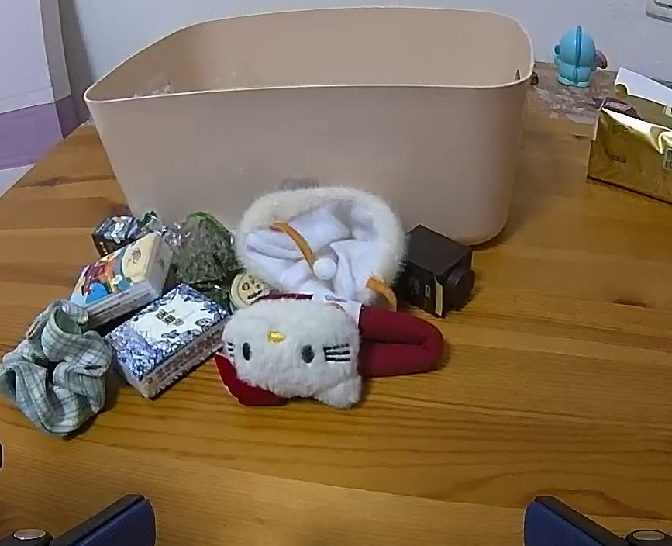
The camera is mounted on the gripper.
Say the depth of the surface at <243, 98>. (Unit: centimetres)
32.0 centimetres
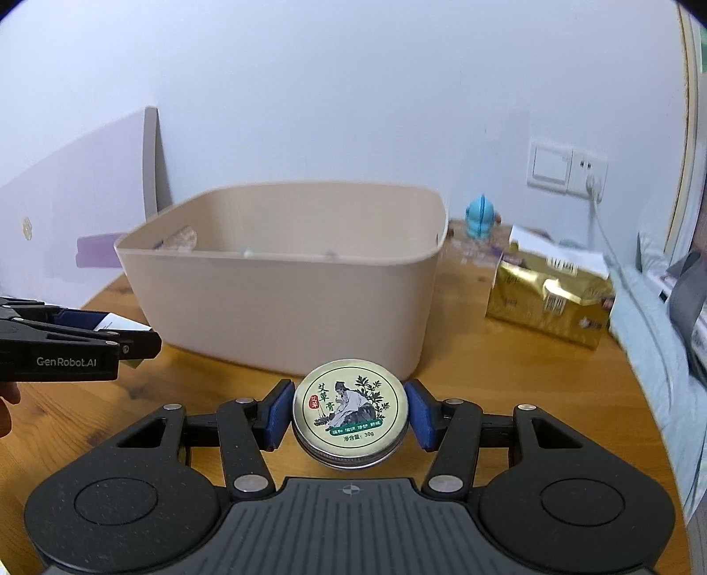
Say the depth of the surface at <404, 179>. (Unit: centimetres)
57.8 centimetres
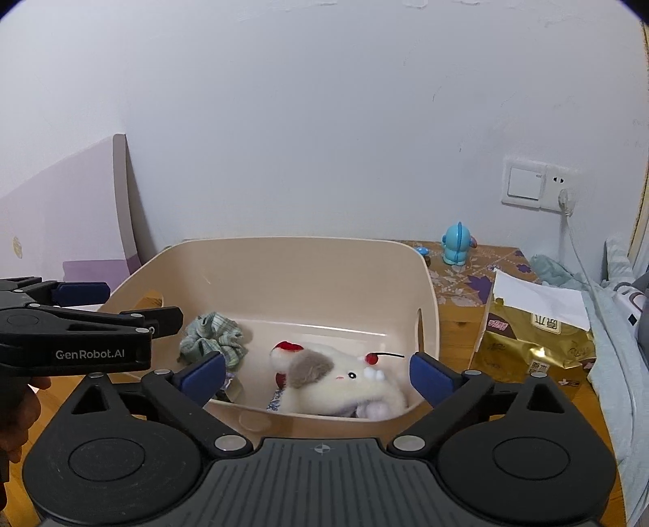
Say the depth of the surface at <496, 304>. (Unit: centimetres)
27.4 centimetres
